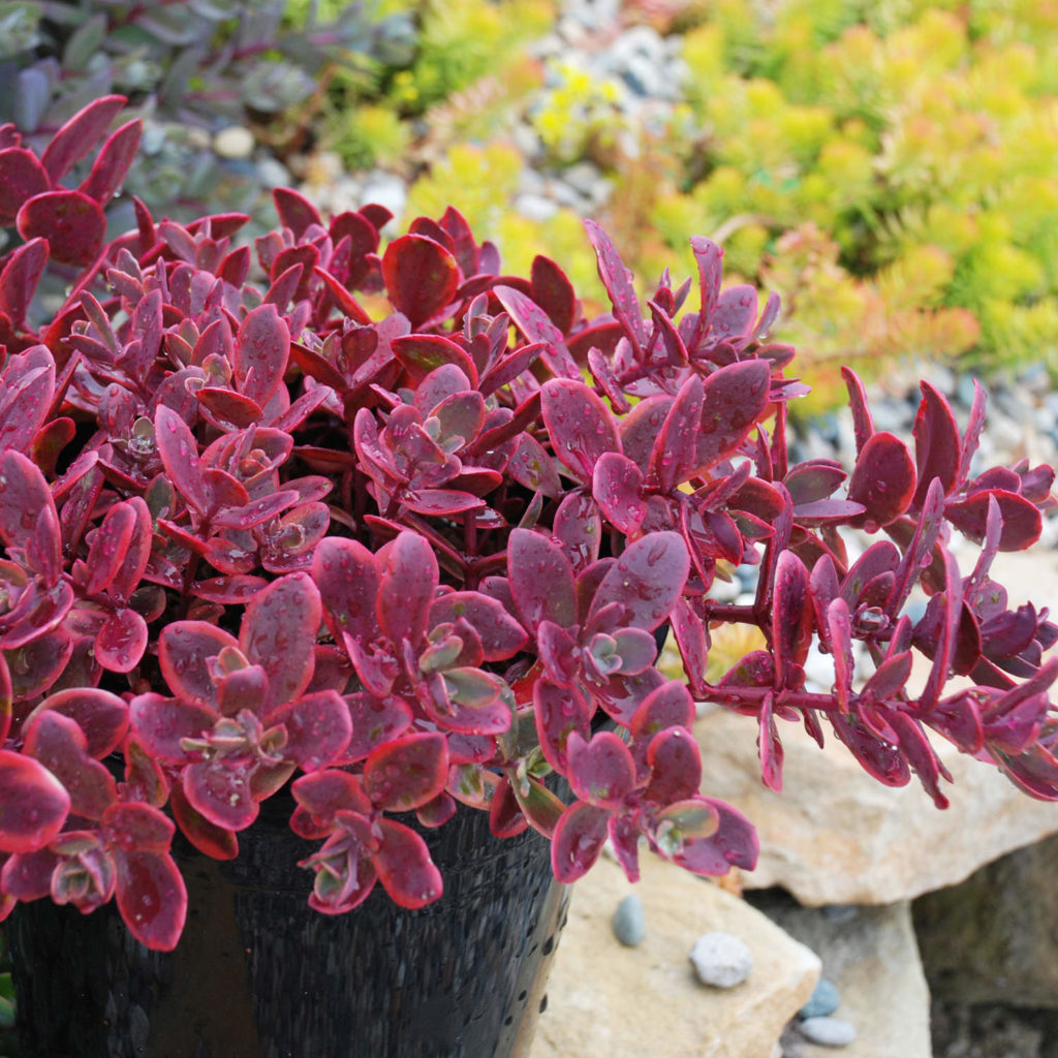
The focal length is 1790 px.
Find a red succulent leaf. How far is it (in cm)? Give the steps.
Pixel: (618, 285)
Edges: (591, 220), (643, 348)
Size in the image = sqrt((643 - 591)^2 + (348 - 220)^2) = 138 px
True size ≈ 3.3 cm
Distance = focal length * true size / size in the image = 1790 * 3.3 / 138 = 42.8 cm
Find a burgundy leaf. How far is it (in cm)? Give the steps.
Pixel: (419, 276)
Edges: (407, 235), (430, 316)
Size in the image = sqrt((430 - 407)^2 + (316 - 235)^2) = 84 px
True size ≈ 2.1 cm
Distance = focal length * true size / size in the image = 1790 * 2.1 / 84 = 44.8 cm
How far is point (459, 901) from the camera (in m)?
0.435
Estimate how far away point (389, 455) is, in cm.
39.7
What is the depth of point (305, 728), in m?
0.360
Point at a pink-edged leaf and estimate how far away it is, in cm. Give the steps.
Pixel: (283, 634)
Edges: (277, 705), (288, 573)
Size in the image = sqrt((288 - 277)^2 + (705 - 573)^2) = 132 px
True size ≈ 2.7 cm
Distance = focal length * true size / size in the image = 1790 * 2.7 / 132 = 36.6 cm
